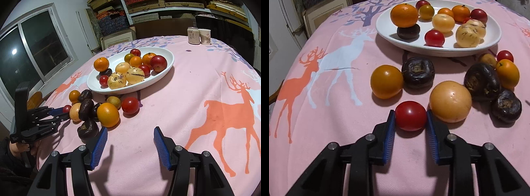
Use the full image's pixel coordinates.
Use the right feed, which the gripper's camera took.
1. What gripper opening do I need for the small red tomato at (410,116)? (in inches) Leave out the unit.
1.1
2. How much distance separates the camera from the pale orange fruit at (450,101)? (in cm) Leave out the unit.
10.5
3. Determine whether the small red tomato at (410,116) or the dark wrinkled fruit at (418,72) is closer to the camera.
small red tomato
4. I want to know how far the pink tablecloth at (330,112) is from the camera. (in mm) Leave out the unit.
136
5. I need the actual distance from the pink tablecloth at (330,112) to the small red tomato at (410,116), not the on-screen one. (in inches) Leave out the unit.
4.3
